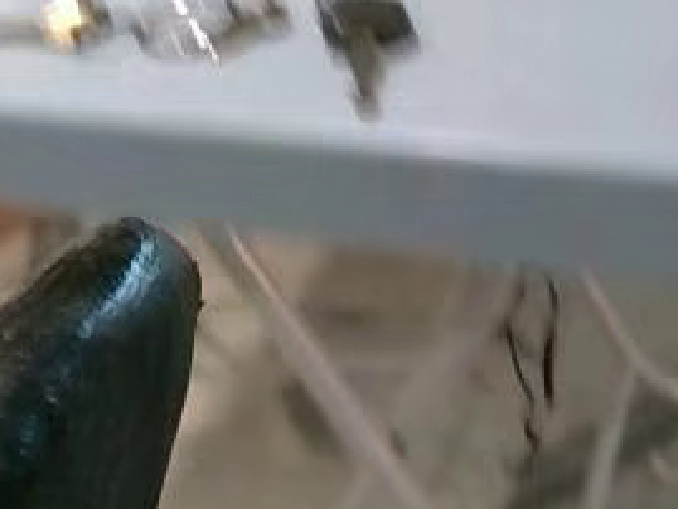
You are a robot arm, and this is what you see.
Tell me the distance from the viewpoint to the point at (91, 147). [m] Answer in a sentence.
In camera coordinates, the point at (91, 147) has a depth of 0.353 metres.
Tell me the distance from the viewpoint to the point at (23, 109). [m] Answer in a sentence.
In camera coordinates, the point at (23, 109) has a depth of 0.361 metres.
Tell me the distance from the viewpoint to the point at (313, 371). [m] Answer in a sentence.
In camera coordinates, the point at (313, 371) has a depth of 0.669 metres.
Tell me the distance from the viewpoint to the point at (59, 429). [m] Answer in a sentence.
In camera coordinates, the point at (59, 429) has a depth of 0.070 metres.
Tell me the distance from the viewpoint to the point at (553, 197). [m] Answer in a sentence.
In camera coordinates, the point at (553, 197) has a depth of 0.296 metres.
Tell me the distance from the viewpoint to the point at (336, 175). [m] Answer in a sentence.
In camera coordinates, the point at (336, 175) has a depth of 0.318 metres.
